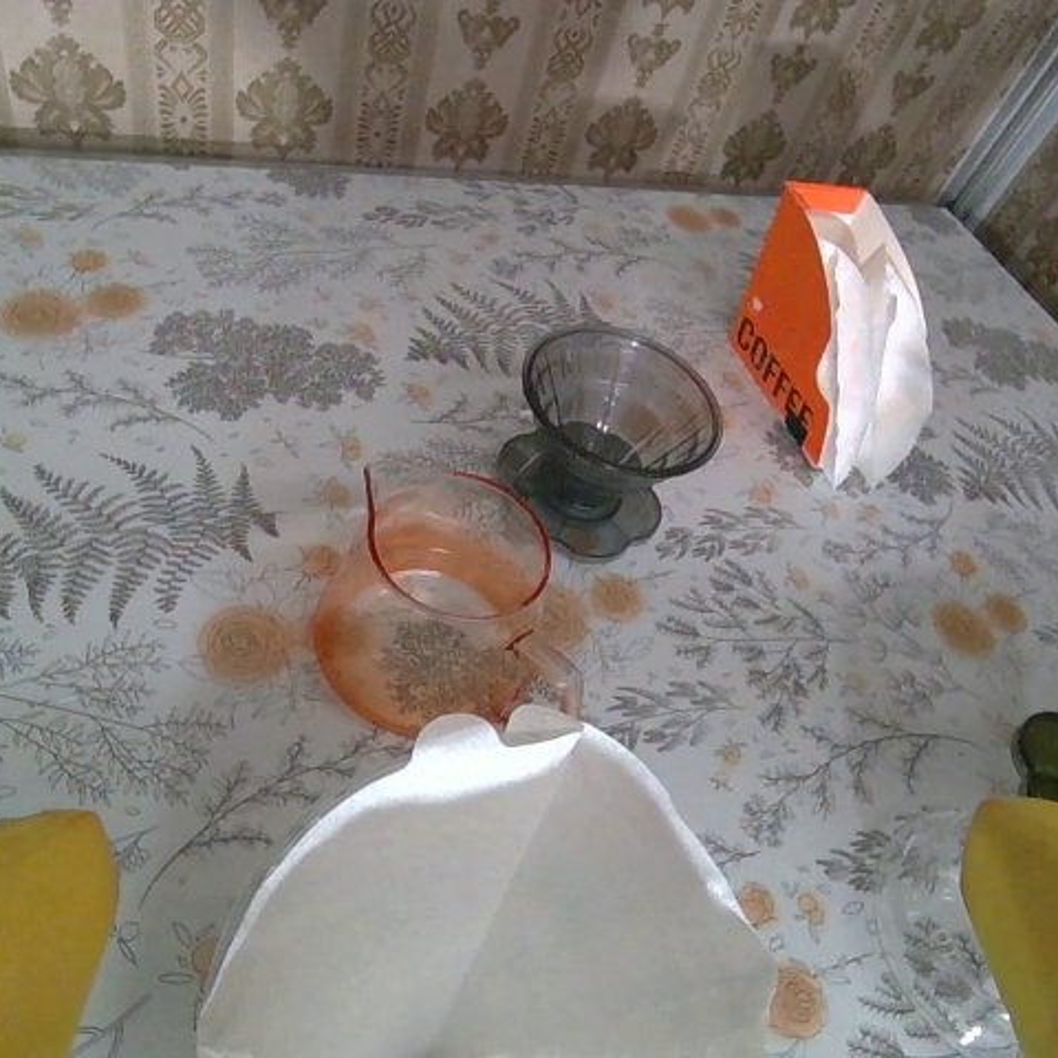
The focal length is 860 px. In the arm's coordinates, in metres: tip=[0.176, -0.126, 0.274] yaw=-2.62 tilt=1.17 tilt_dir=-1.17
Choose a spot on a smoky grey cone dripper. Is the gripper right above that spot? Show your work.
Smoky grey cone dripper: at (618, 419)
Where the gripper would land: (375, 1047)
Gap right in the image: about 0.109 m
Gap up in the image: about 0.310 m
Image right, in the arm's axes = (cos(yaw), sin(yaw)) = (cos(-2.62), sin(-2.62)) = (-0.867, -0.498)
Image up, in the arm's axes = (-sin(yaw), cos(yaw)) = (0.498, -0.867)
Move = gap right * image right + gap up * image up = 0.109 * (-0.867, -0.498) + 0.310 * (0.498, -0.867) = (0.060, -0.323) m
Goal = tip + move = (0.176, -0.126) + (0.060, -0.323) = (0.236, -0.449) m
Distance to move = sqrt(0.060^2 + (-0.323)^2) = 0.329 m
Lined up (within 0.02 m)? 0.329 >= 0.02, so no
